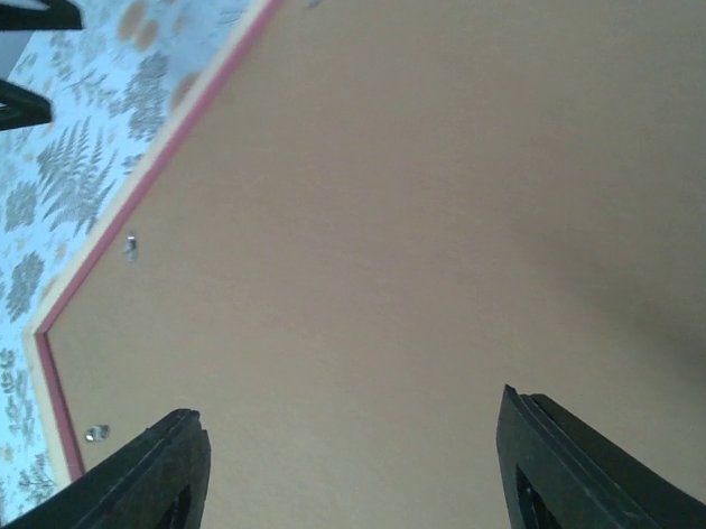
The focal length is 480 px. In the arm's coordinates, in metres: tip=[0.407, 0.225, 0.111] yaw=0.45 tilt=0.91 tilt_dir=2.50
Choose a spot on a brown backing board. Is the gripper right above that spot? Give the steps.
Brown backing board: at (461, 210)
Going straight down, the gripper lands at: (495, 433)
Gap right in the image ≈ -0.005 m
Gap up in the image ≈ 0.089 m
Image right, in the arm's axes = (cos(yaw), sin(yaw)) = (cos(0.45), sin(0.45)) = (0.900, 0.435)
Image up, in the arm's axes = (-sin(yaw), cos(yaw)) = (-0.435, 0.900)
Move = gap right × image right + gap up × image up = -0.005 × (0.900, 0.435) + 0.089 × (-0.435, 0.900) = (-0.043, 0.078) m
Goal = tip + move = (0.407, 0.225) + (-0.043, 0.078) = (0.364, 0.303) m
Distance to move = √((-0.043)² + 0.078²) = 0.089 m
Lined up (within 0.02 m)? 0.089 ≥ 0.02, so no
